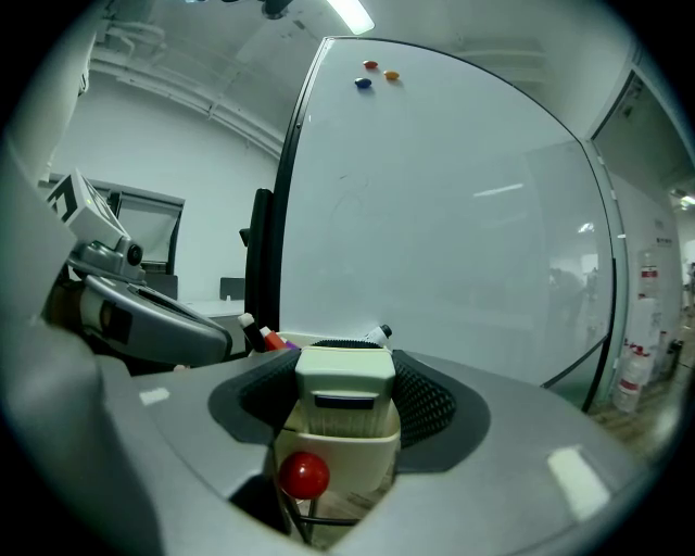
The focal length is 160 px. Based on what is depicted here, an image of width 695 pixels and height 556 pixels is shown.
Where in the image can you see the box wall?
(337,462)

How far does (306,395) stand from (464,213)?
248 millimetres

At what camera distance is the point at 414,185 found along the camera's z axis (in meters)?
0.182

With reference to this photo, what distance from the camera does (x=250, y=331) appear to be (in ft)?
0.389

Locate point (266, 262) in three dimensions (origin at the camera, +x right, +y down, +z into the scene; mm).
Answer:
(-94, -13, 176)

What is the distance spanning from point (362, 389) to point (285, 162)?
0.818ft

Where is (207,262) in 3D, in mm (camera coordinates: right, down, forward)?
(-1497, -117, 1426)

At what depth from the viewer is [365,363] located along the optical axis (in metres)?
0.079

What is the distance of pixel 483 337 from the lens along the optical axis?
0.174 meters

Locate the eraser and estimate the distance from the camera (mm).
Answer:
[345,392], 73 mm

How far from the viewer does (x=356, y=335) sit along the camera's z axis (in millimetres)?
173

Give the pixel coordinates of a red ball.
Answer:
(304,476)

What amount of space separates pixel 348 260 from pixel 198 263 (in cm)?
193.4

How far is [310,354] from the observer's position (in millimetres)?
87

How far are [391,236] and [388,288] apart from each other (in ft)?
0.192

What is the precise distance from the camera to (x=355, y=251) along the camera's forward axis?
17.8 cm

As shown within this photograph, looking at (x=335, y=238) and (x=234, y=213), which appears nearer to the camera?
(x=335, y=238)

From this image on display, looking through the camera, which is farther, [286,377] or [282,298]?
[282,298]

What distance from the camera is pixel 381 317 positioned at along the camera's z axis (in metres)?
0.174

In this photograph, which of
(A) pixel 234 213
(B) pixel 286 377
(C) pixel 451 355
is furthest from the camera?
(A) pixel 234 213
